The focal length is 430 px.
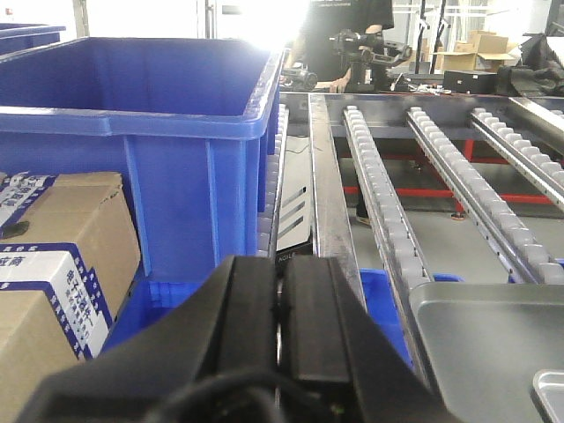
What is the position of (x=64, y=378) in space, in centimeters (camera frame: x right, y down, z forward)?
(-2.9, 2.7, 6.2)

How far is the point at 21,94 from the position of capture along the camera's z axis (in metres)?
0.536

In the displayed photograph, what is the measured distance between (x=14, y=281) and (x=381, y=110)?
0.942 m

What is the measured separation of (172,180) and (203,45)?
0.414m

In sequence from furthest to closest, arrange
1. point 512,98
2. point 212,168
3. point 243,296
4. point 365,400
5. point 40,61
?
point 512,98 > point 40,61 > point 212,168 > point 243,296 > point 365,400

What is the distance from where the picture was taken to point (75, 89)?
2.284ft

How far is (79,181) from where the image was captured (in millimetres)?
349

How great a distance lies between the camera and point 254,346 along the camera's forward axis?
0.073 metres

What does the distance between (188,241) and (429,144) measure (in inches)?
24.62

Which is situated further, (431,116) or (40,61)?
(431,116)

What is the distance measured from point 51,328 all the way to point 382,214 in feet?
1.308

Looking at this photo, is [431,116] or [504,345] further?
[431,116]

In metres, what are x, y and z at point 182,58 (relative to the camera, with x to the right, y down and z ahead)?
(-0.153, -0.229, 0.750)

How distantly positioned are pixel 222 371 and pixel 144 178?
0.310 meters

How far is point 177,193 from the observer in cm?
35.9

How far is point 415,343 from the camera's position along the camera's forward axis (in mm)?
377

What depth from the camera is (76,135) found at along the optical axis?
326 millimetres

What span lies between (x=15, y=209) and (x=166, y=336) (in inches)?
11.58

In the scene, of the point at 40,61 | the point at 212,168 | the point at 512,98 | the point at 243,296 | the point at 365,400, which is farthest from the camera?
the point at 512,98

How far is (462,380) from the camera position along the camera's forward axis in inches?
13.55

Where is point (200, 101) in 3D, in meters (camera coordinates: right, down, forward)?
(-0.129, -0.163, 0.789)

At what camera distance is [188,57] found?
2.431 feet
